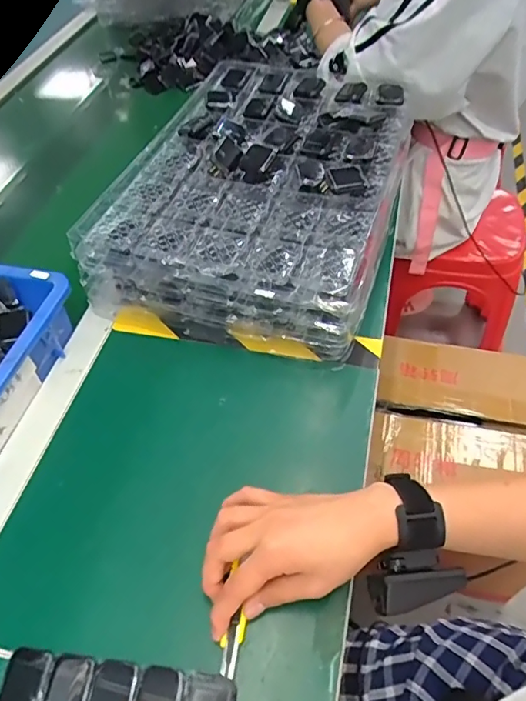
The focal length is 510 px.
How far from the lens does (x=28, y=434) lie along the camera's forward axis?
49.1 cm

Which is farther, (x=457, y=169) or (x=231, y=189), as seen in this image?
(x=457, y=169)

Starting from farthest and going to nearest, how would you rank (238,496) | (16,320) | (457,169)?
(457,169) > (16,320) > (238,496)

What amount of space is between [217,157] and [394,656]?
595 mm

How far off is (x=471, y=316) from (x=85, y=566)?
4.458 feet

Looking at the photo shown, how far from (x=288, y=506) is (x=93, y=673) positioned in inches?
7.21

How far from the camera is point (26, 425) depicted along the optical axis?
0.496 metres

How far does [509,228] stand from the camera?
41.65 inches

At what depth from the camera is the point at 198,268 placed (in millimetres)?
517

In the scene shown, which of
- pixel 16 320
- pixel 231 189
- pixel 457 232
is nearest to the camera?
pixel 16 320

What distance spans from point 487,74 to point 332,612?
0.757 m

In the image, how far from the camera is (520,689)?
457 millimetres

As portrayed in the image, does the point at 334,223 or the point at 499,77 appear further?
the point at 499,77

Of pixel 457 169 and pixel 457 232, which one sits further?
pixel 457 232

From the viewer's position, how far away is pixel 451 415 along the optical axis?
0.825 m

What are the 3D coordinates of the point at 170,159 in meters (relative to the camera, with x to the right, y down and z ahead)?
(-0.117, -0.243, 0.641)

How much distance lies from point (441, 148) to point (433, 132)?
38mm

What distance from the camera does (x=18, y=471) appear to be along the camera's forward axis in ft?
1.551

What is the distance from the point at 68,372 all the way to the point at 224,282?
194mm

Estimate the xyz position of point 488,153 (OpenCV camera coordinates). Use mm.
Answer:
(406, -355, 903)

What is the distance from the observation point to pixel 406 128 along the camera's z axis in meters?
0.700

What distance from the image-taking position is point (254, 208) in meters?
0.575

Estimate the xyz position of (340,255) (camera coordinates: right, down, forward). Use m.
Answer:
(0.077, -0.095, 0.505)
